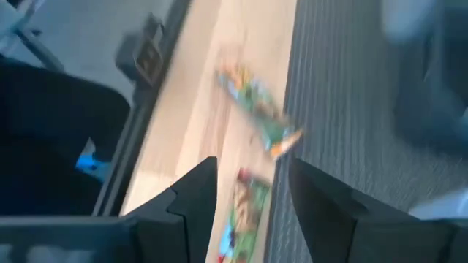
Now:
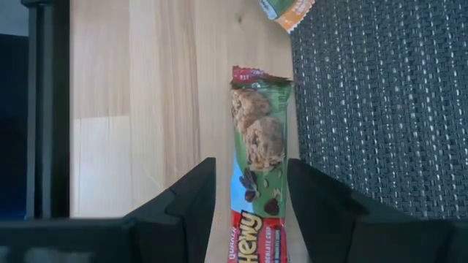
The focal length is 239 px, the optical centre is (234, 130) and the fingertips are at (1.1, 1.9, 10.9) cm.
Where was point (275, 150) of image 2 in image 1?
[253, 221]
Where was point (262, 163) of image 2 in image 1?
[244, 227]
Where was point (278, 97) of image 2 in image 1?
[261, 193]
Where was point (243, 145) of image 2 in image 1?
[234, 215]
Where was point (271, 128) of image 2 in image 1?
[253, 209]
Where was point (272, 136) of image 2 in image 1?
[252, 214]
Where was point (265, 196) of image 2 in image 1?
[240, 247]
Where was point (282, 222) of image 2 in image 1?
out of view
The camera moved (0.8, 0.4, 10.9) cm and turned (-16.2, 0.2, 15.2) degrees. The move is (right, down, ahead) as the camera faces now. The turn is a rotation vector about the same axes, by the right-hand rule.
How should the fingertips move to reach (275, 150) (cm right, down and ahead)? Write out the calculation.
In image 1: (253, 221)
Lens distortion: small
With the camera's turn undone = (253, 221) rotated by (16.2, -0.2, -15.2) degrees = (264, 143)
Shift in x = 264 - 275 = -11 px
Pixels from centre = 264 - 234 = 30 px
Depth = (focal length · move right - pixels from centre · move ahead) / shift = (239 · 0.8 - 30 · 10.9) / (-11) = (191.2 - 327) / (-11) = -135.8 / (-11) = 12.3 cm
Right of the camera = (x - centre x) · depth / focal length = (275 - 234) · 12.3 / 239 = 2.1 cm
Down from the camera = (y - centre y) · depth / focal length = (150 - 130) · 12.3 / 239 = 1.0 cm
From the fingertips = (right, down, depth) - fingertips = (2.1, 1.0, 12.3) - (1.1, 1.9, 10.9) = (1.0, -0.9, 1.4) cm
Is that point where the fingertips would close? no
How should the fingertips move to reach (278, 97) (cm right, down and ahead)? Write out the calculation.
In image 1: (261, 193)
Lens distortion: small
With the camera's turn undone = (261, 193) rotated by (16.2, -0.2, -15.2) degrees = (266, 116)
Shift in y = 116 - 97 = 19 px
Pixels from centre = 116 - 130 = -14 px
Depth = (focal length · move down - pixels from centre · move ahead) / shift = (239 · 0.4 - (-14) · 10.9) / 19 = (95.6 - (-152.6)) / 19 = 248.2 / 19 = 13.1 cm
Right of the camera = (x - centre x) · depth / focal length = (278 - 234) · 13.1 / 239 = 2.4 cm
Down from the camera = (y - centre y) · depth / focal length = (97 - 130) · 13.1 / 239 = -1.8 cm
From the fingertips = (right, down, depth) - fingertips = (2.4, -1.8, 13.1) - (1.1, 1.9, 10.9) = (1.3, -3.7, 2.2) cm
Is that point where the fingertips would close? no
